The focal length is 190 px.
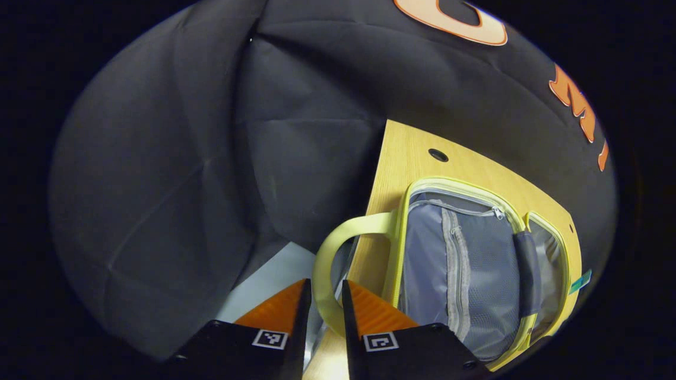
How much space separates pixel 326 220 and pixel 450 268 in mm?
522

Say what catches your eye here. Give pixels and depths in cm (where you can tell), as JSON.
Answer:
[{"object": "teal-tipped tube", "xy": [579, 280]}, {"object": "case", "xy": [473, 270], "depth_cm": 18.2}, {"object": "wood table", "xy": [413, 157], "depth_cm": 39.8}]

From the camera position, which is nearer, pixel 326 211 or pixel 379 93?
pixel 379 93

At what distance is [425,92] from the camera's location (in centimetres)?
39.6

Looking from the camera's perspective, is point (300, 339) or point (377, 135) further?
point (377, 135)

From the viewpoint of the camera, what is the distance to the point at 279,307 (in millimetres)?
84

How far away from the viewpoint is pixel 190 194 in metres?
0.35

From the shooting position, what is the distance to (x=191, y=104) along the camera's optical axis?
25.7 cm

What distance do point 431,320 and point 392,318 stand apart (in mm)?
124

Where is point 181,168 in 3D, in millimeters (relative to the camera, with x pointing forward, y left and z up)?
(300, 331, 61)

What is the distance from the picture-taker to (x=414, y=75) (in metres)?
0.37

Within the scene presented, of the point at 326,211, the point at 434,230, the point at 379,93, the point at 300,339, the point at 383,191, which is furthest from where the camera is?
the point at 326,211

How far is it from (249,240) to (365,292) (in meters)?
0.69

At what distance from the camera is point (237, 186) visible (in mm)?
512

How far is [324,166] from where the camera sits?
56.6 centimetres

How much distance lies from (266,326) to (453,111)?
585 mm

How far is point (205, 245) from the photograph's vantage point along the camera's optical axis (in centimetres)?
44.5

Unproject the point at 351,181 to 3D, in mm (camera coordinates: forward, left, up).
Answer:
(620, -43, 31)
